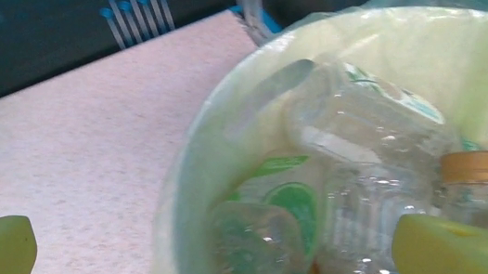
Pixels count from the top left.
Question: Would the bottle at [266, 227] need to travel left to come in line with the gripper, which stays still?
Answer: Yes

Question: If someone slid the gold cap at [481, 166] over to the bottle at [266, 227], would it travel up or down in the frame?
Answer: Down

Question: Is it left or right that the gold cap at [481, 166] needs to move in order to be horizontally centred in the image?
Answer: Left

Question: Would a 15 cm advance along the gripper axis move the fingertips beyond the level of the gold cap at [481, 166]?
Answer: Yes

